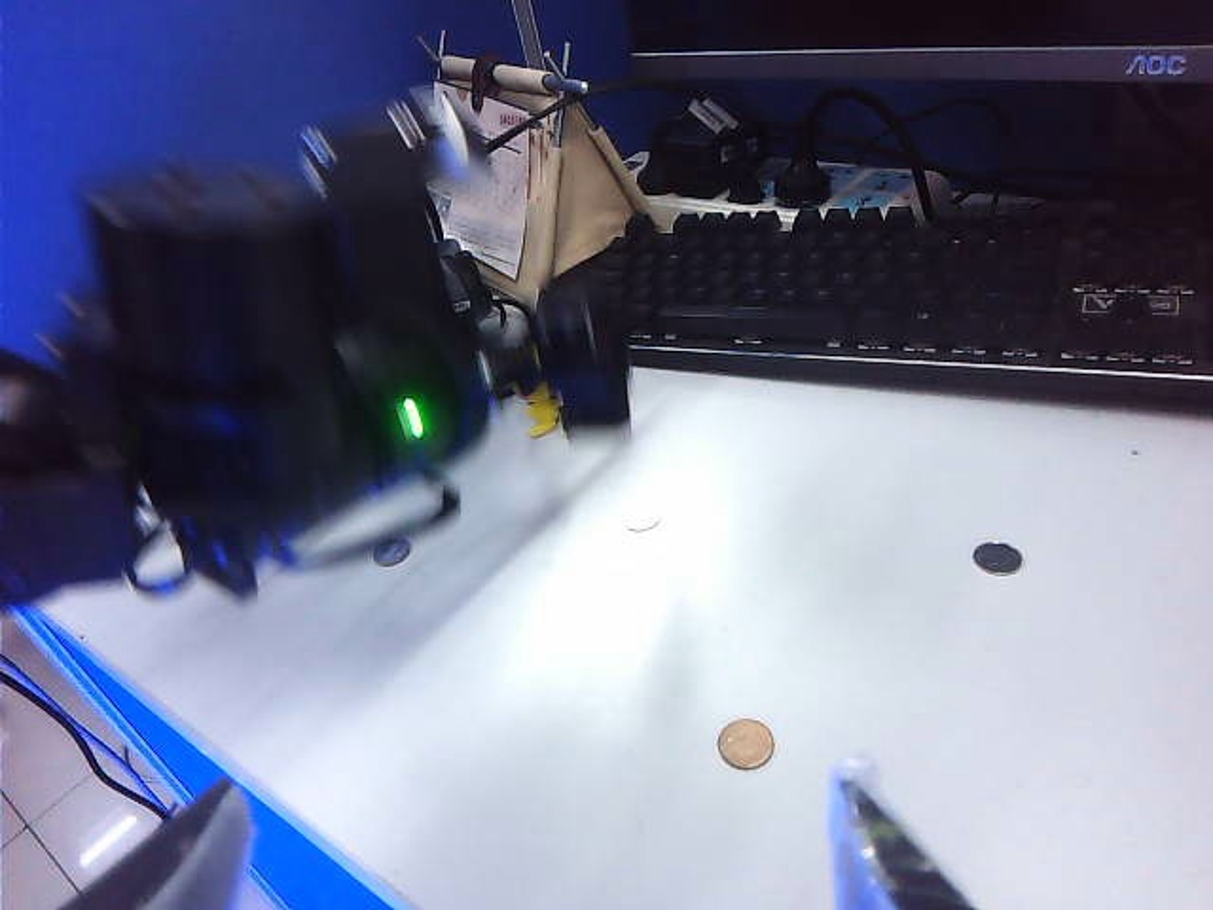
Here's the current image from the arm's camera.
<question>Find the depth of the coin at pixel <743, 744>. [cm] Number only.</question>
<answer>31.8</answer>
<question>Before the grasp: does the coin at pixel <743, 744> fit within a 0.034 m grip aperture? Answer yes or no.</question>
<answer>yes</answer>
